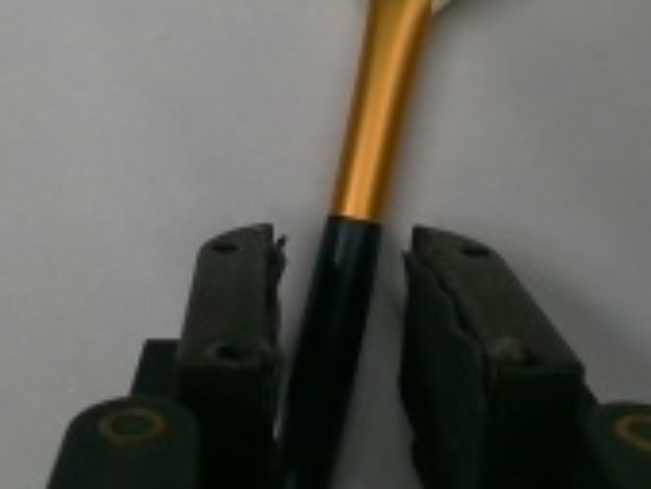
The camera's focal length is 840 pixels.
range the brush at (387, 117) to the surface at (144, 317) = 42 mm.
the brush at (387, 117) depth value = 107 mm.
viewer distance to the surface at (144, 317) = 113 mm.
lens-to-surface at (302, 144) distance = 113 mm.
nearest pick (the surface at (525, 333), the surface at (209, 221)) = The surface at (525, 333).
the surface at (209, 221) distance from the surface at (525, 333) = 53 mm.
the surface at (518, 217) z-depth = 111 mm.
